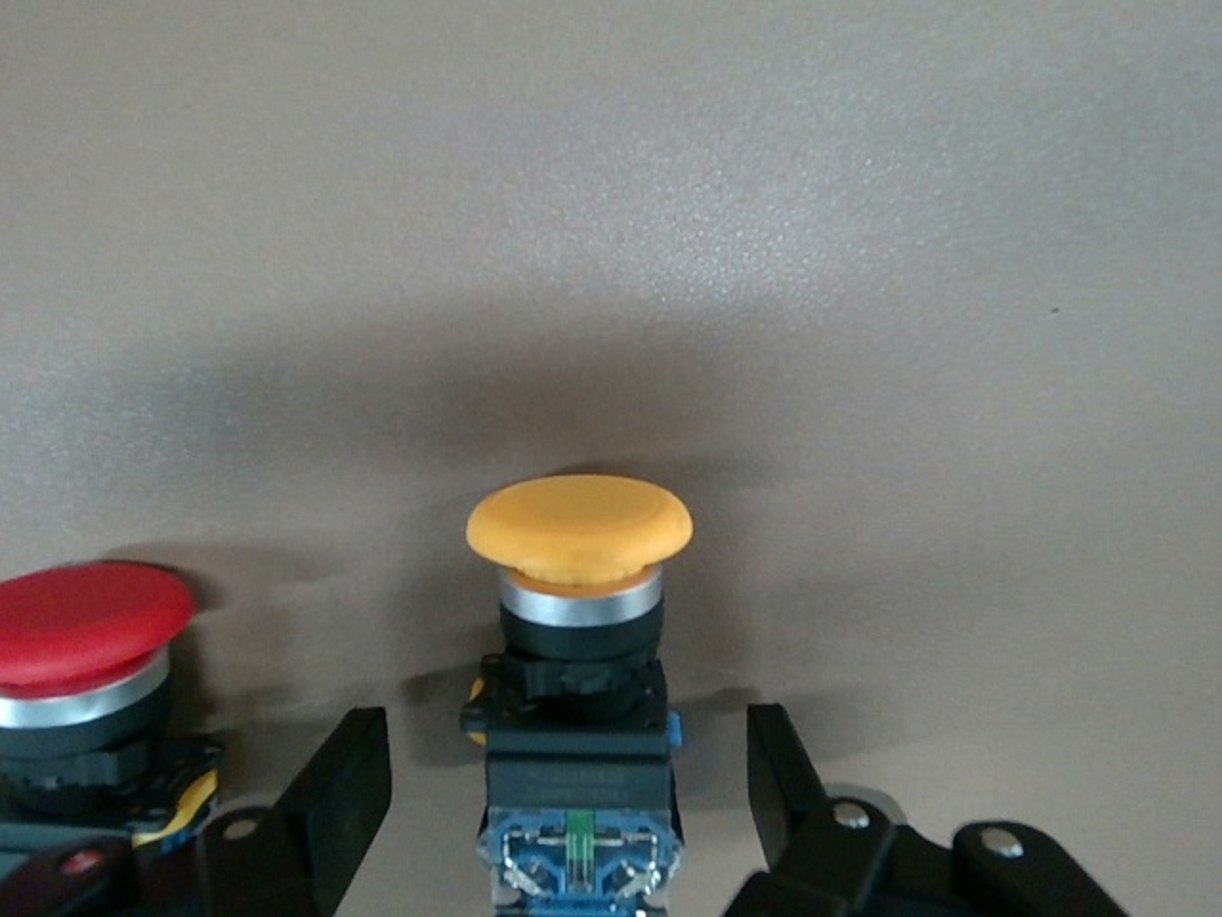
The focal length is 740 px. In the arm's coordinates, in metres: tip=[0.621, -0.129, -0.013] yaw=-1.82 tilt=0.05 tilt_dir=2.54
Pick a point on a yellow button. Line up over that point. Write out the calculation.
Yellow button: at (575, 650)
Spot straight below the gripper: (566, 730)
Error right in the picture: about 0.004 m
Error up in the picture: about 0.032 m
Picture right, in the arm's axes = (cos(yaw), sin(yaw)) = (cos(-1.82), sin(-1.82)) = (-0.247, -0.969)
Picture up, in the arm's axes = (-sin(yaw), cos(yaw)) = (0.969, -0.247)
Move = error right * picture right + error up * picture up = 0.004 * (-0.247, -0.969) + 0.032 * (0.969, -0.247) = (0.030, -0.012) m
Goal = tip + move = (0.621, -0.129) + (0.030, -0.012) = (0.651, -0.141) m
Distance to move = sqrt(0.030^2 + (-0.012)^2) = 0.032 m
Lined up to begin with (within 0.02 m)? 0.032 >= 0.02, so no
